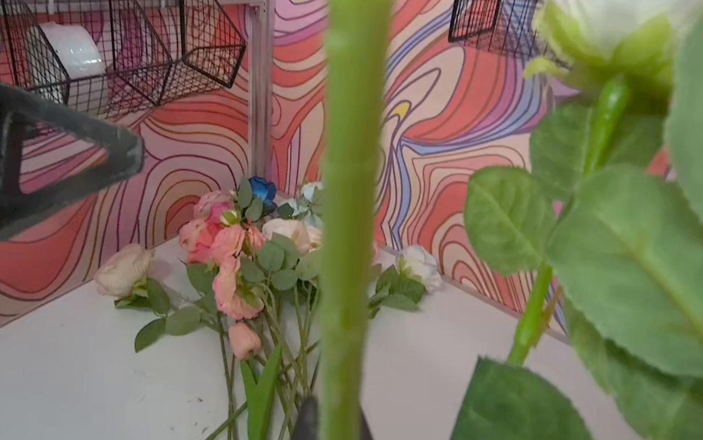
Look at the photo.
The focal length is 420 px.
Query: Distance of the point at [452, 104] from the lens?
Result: 66.1 centimeters
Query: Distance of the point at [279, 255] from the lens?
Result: 59.0 centimeters
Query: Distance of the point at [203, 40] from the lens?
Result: 65.9 centimeters
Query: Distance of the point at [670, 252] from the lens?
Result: 8.7 centimeters
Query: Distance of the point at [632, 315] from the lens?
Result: 9.4 centimeters
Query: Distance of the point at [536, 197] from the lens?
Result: 15.1 centimeters
